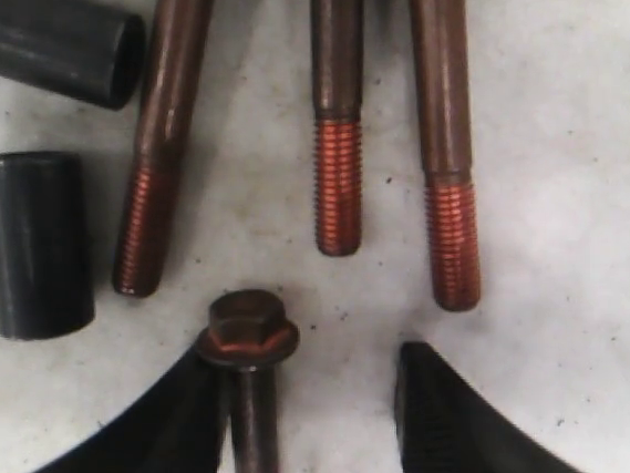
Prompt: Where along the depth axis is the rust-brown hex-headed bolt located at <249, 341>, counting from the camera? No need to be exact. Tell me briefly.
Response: Depth: 10 centimetres.

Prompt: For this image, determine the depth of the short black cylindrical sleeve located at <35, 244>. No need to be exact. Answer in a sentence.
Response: It's 10 centimetres away.

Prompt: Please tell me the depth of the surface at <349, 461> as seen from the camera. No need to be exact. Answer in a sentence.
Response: That's 13 centimetres.

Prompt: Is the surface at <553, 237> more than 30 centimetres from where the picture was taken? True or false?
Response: False

